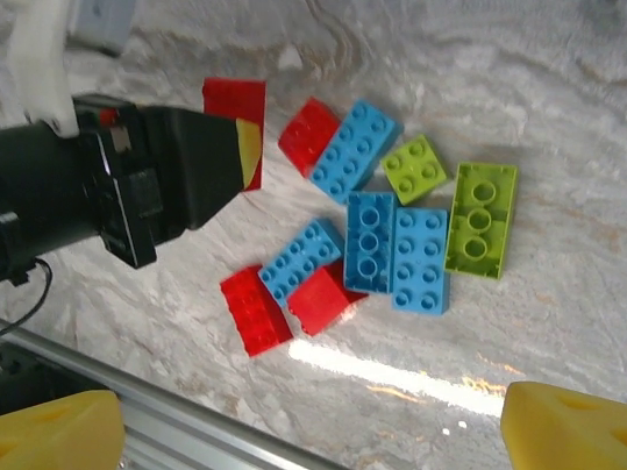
Prompt: In the camera image, is it false that the green brick at <486, 185> isn't on the blue brick at <368, 133>'s left?
Response: no

Prompt: Splitting the image down the middle, would the right piece hold less or more of the green brick at <486, 185> than the left piece?
Response: more

